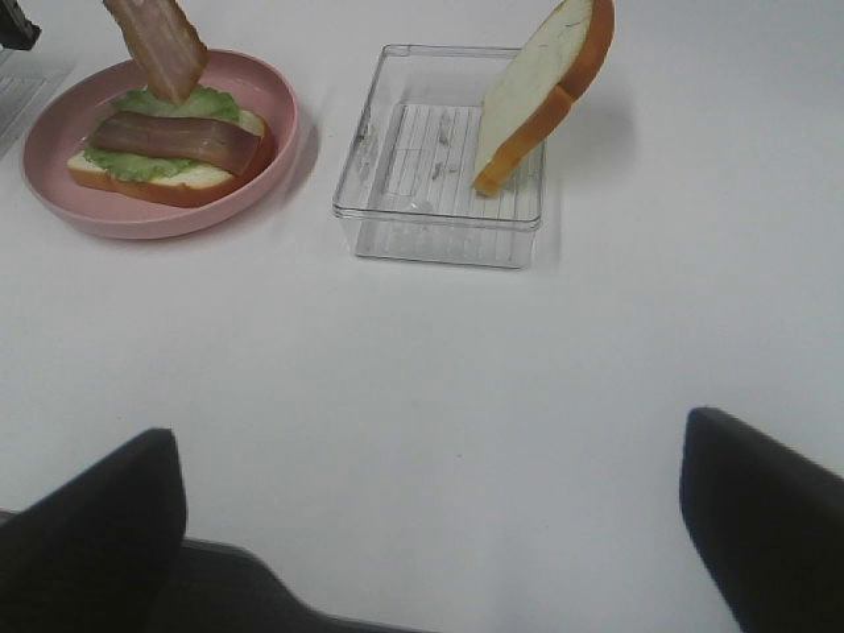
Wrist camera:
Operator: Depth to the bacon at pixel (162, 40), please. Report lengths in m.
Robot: ~0.424 m
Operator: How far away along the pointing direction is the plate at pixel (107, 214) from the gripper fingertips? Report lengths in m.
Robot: ~0.371 m
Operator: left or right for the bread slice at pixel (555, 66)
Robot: right
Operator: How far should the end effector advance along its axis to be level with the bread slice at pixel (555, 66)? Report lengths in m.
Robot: ~0.334 m
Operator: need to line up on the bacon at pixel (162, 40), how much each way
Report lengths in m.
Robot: left: 0.158 m and up: 0.071 m
